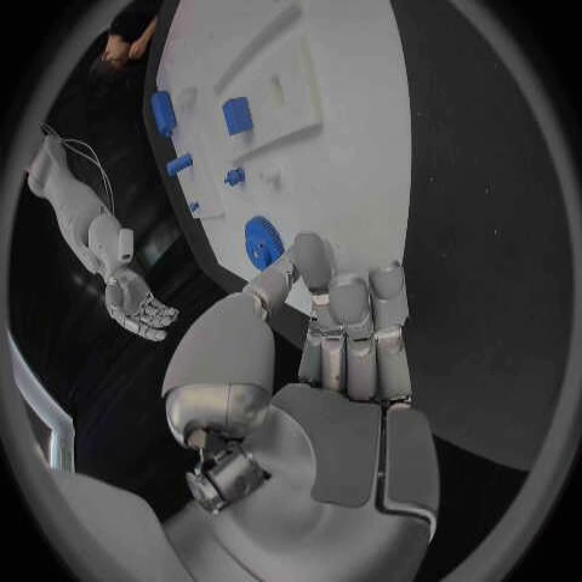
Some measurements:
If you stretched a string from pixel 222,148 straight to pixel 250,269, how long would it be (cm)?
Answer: 16.3 centimeters
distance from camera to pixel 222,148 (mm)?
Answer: 152 millimeters
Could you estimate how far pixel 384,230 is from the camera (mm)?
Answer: 103 millimeters
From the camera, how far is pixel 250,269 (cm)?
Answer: 28.0 centimeters
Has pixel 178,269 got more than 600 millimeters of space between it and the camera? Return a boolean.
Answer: true
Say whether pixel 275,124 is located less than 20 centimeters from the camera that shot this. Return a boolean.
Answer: true
